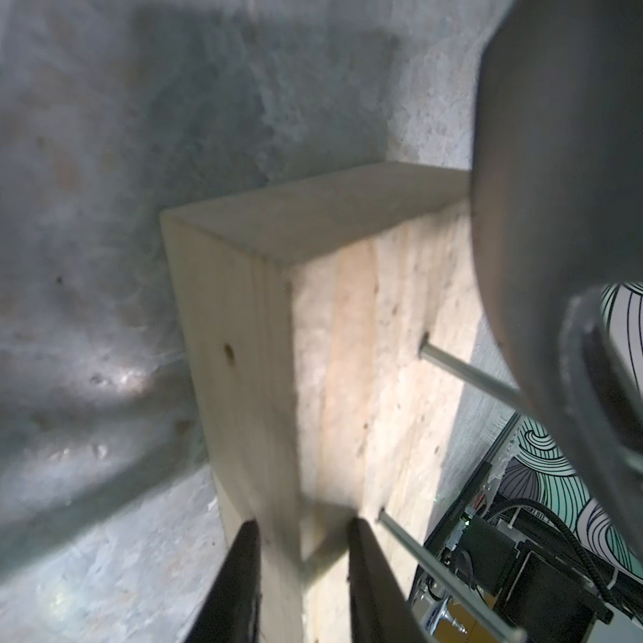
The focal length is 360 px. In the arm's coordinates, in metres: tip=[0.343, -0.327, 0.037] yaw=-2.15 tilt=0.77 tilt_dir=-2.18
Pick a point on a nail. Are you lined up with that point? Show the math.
Nail: pixel (408, 543)
Where the gripper would land if lowered straight down: (302, 532)
Error right in the picture: about 0.023 m
Error up in the picture: about -0.010 m
Picture right, in the arm's axes = (cos(yaw), sin(yaw)) = (cos(-2.15), sin(-2.15)) = (-0.547, -0.837)
Picture up, in the arm's axes = (-sin(yaw), cos(yaw)) = (0.837, -0.547)
Move = error right * picture right + error up * picture up = 0.023 * (-0.547, -0.837) + (-0.010) * (0.837, -0.547) = (-0.021, -0.014) m
New position = tip + move = (0.343, -0.327) + (-0.021, -0.014) = (0.322, -0.341) m
Length of the move = sqrt((-0.021)^2 + (-0.014)^2) = 0.025 m
Lined up (within 0.02 m)? 0.025 >= 0.02, so no
